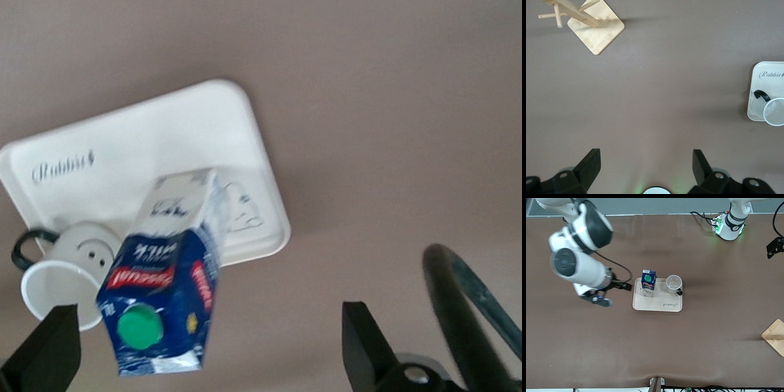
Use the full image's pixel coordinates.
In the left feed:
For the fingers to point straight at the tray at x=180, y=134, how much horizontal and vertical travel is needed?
Depth aside, aligning with the tray at x=180, y=134 needs a move of 2.0 inches to the left and 1.4 inches up.
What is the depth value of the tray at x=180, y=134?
The distance from the camera to the tray at x=180, y=134 comes out to 19.4 inches.
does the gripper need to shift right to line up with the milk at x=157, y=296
No
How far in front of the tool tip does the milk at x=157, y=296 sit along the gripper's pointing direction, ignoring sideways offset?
In the gripper's forward direction, the gap from the tips to the milk at x=157, y=296 measures 6.7 inches.
